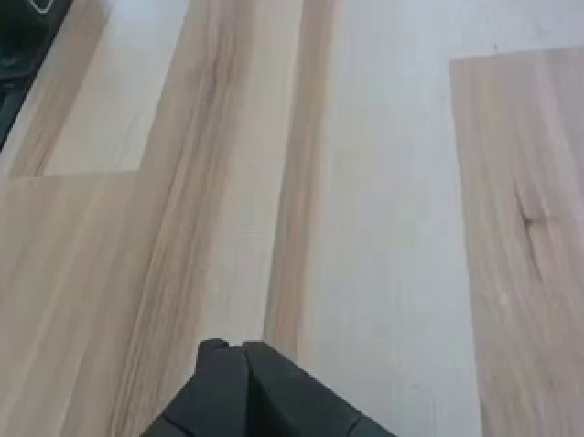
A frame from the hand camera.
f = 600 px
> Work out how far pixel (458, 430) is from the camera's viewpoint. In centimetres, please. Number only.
11.6
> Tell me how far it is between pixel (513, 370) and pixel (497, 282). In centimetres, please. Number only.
2.0
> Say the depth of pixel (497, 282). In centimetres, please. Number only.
13.5
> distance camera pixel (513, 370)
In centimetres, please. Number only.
12.2
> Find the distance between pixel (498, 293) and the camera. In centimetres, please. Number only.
13.4
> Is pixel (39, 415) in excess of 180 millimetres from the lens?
No.
